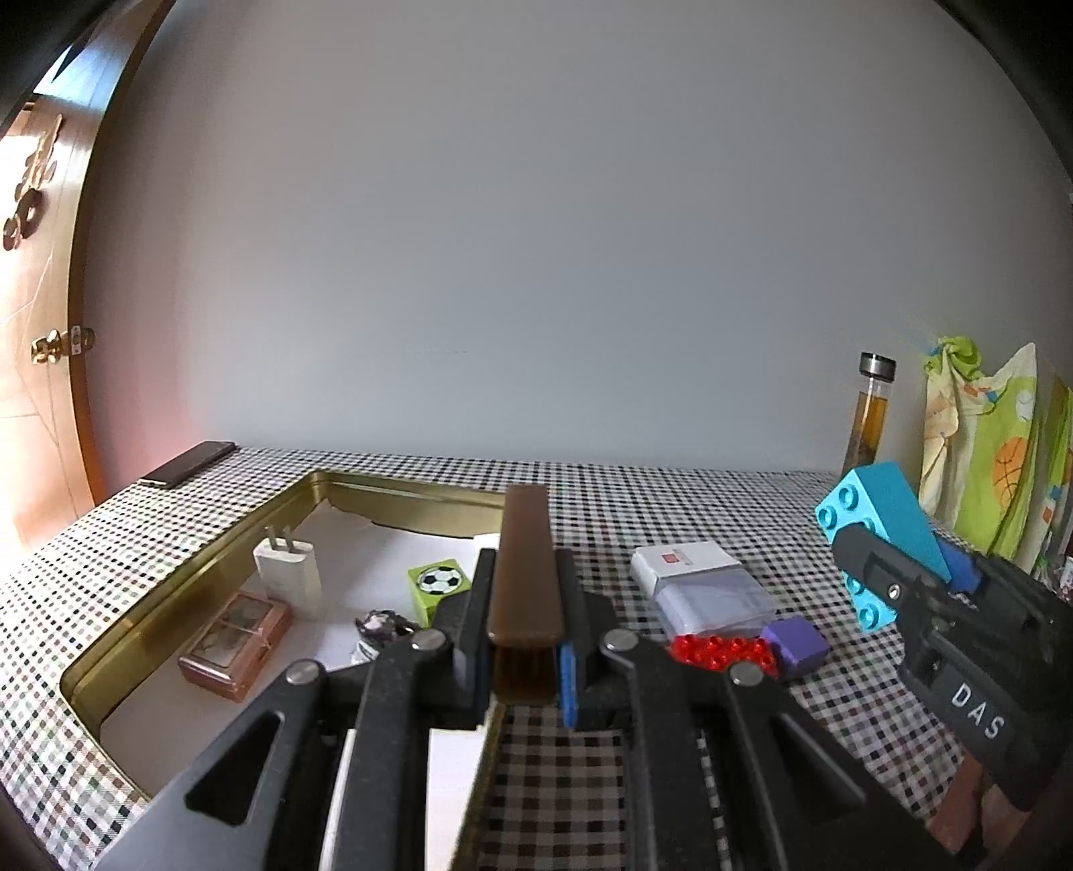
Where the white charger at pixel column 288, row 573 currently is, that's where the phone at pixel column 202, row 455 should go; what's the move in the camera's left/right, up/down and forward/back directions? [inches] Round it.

Right 12 inches, down 3 inches and back 9 inches.

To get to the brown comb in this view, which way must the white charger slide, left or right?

Right.

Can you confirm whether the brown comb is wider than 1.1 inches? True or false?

False.

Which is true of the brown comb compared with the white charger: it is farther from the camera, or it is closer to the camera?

Closer.

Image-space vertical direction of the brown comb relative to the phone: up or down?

Down.

